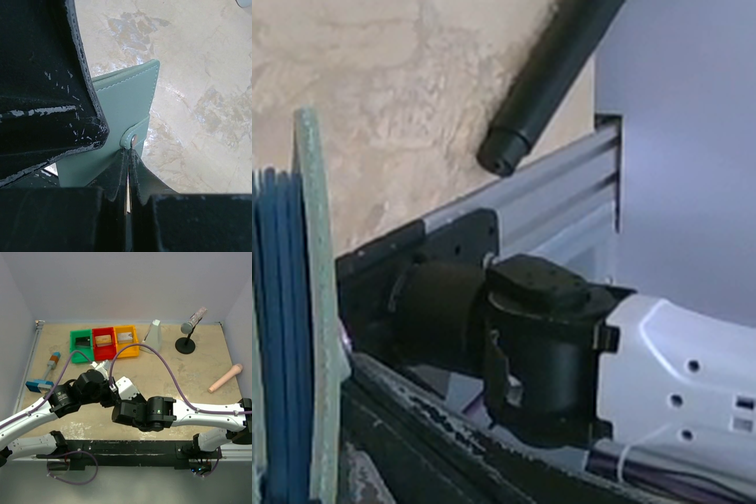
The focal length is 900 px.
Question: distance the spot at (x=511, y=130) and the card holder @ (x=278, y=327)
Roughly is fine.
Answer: Around 49 cm

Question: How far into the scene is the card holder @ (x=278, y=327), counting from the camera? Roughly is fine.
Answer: Around 12 cm

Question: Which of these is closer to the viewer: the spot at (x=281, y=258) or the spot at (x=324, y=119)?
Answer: The spot at (x=281, y=258)

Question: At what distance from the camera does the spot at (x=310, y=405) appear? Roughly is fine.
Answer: Around 12 cm

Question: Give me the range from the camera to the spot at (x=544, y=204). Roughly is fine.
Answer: Around 69 cm

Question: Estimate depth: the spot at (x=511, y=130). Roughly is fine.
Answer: Around 60 cm

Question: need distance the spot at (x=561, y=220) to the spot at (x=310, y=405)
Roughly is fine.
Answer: Around 60 cm

